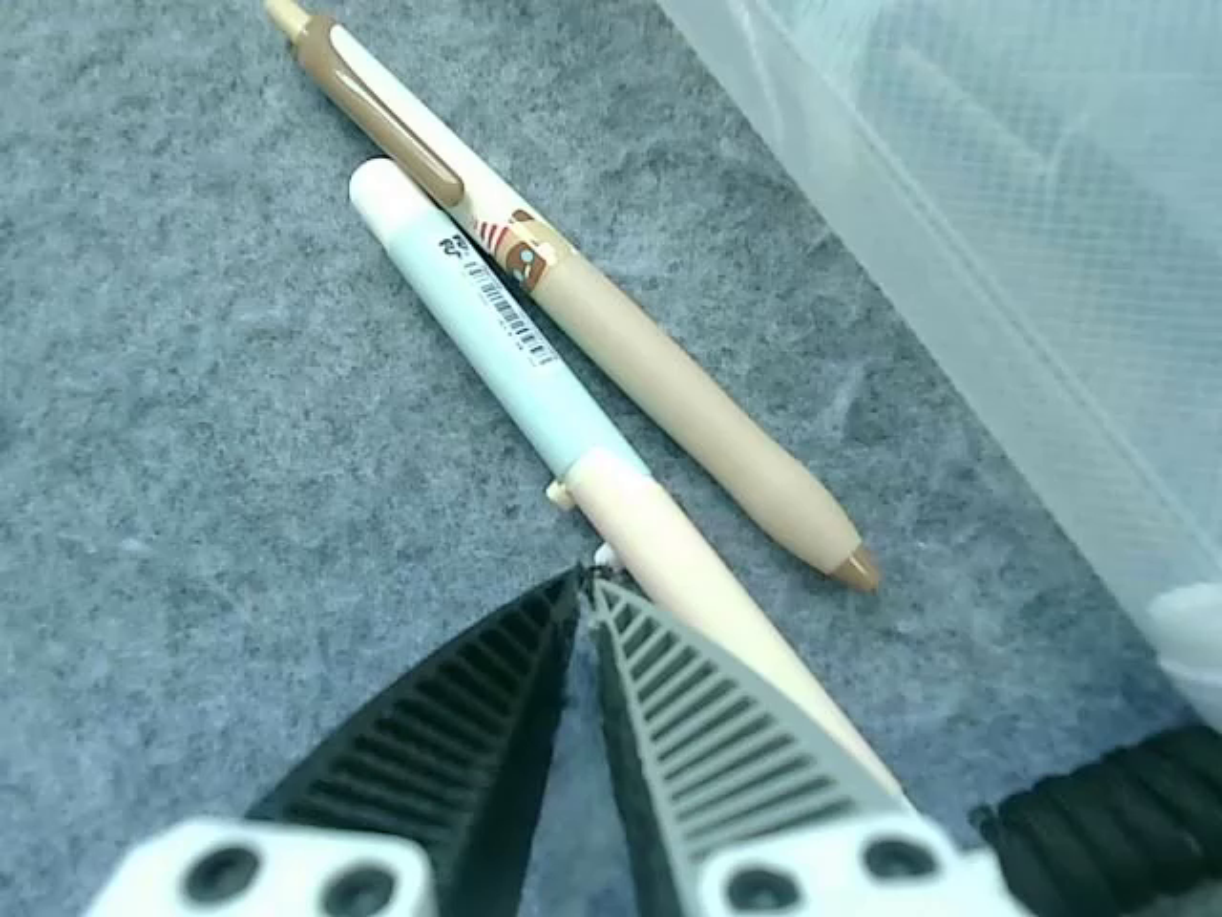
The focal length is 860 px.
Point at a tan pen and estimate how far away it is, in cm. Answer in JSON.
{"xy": [650, 369], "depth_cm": 13.3}
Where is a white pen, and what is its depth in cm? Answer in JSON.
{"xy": [503, 321], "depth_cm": 13.8}
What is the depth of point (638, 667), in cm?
11.0
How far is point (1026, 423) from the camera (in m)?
0.128
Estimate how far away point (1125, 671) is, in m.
0.122
